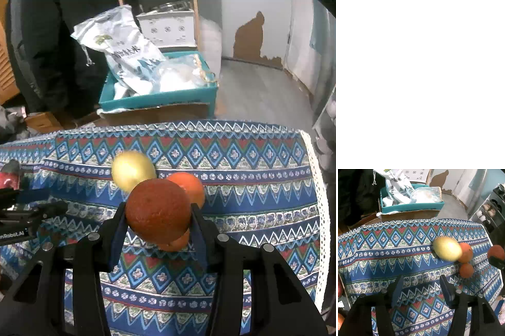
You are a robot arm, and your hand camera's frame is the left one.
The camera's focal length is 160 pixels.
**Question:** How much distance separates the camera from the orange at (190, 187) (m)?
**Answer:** Around 0.208 m.

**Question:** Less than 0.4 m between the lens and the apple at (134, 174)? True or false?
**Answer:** true

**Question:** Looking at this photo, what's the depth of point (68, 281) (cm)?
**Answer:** 17.9 cm from the camera.

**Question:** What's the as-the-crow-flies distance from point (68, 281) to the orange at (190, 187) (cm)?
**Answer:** It's about 26.1 cm.

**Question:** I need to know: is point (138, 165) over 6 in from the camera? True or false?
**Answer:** true

